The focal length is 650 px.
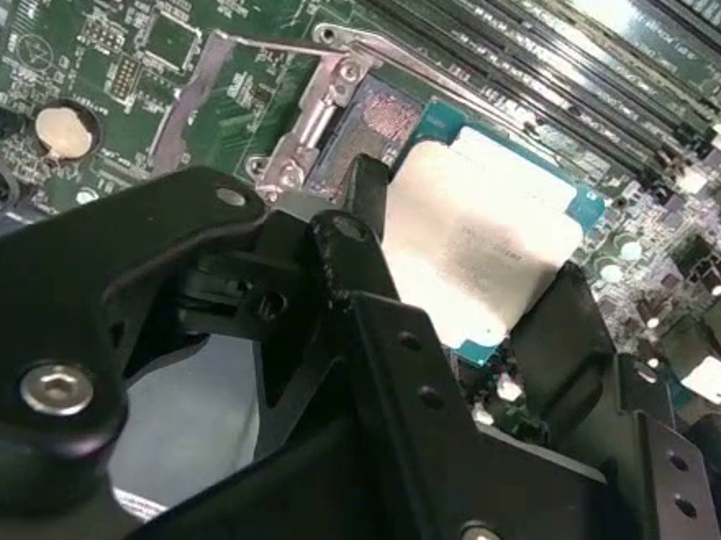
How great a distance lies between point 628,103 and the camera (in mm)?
225

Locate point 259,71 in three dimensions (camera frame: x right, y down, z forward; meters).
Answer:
(-0.035, -0.071, 0.234)

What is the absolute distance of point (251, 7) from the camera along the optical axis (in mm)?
223

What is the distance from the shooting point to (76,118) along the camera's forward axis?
0.243 meters

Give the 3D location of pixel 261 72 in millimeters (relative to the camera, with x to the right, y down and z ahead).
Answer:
(-35, -70, 234)

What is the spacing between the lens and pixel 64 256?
7.9cm

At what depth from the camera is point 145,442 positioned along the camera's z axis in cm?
21.6

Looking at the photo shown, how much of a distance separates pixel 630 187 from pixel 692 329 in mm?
71

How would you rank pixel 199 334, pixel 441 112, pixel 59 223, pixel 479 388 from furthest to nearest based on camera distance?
pixel 479 388 > pixel 441 112 > pixel 199 334 > pixel 59 223

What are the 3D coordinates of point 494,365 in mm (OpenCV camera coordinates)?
(59, 42, 280)

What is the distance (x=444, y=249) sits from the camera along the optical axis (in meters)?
0.135

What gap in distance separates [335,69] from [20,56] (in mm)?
113

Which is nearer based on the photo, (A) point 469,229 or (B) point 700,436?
(B) point 700,436

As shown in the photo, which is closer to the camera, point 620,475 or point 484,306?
point 620,475

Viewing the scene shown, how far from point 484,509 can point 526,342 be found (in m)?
0.084

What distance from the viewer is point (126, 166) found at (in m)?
0.258

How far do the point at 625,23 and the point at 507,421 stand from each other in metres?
0.186

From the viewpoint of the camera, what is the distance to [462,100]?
0.230 metres

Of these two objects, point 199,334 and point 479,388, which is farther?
point 479,388

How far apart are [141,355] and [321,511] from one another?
0.044 m

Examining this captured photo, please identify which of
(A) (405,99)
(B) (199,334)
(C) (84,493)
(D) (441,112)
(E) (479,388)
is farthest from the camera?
(E) (479,388)

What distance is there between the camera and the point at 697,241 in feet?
0.822
